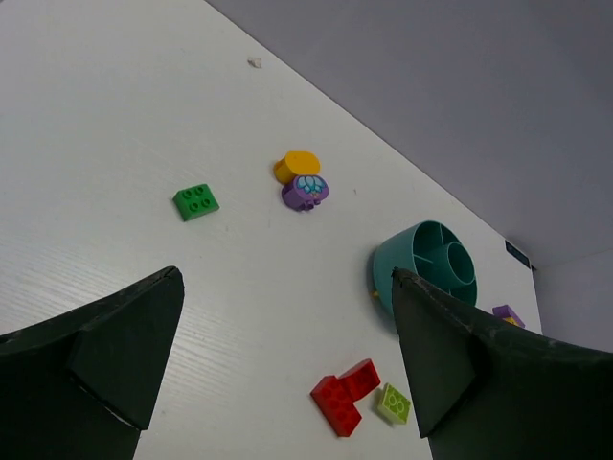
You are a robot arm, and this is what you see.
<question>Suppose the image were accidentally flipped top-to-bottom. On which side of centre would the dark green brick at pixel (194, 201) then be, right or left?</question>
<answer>left</answer>
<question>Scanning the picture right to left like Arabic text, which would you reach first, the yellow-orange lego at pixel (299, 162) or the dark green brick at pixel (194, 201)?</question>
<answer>the yellow-orange lego</answer>
